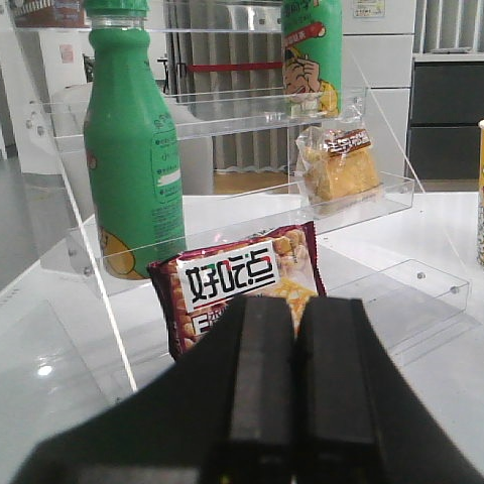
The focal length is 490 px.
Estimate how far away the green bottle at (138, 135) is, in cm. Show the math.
True size ≈ 6.4 cm
Opposite edges: (83, 143), (175, 131)
Size in the image = √((175 − 83)² + (143 − 131)²) = 93 px
Distance = focal length × true size / size in the image = 490 × 6.4 / 93 = 33.7 cm
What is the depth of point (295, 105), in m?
0.49
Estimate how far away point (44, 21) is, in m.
0.42
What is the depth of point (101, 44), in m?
0.33
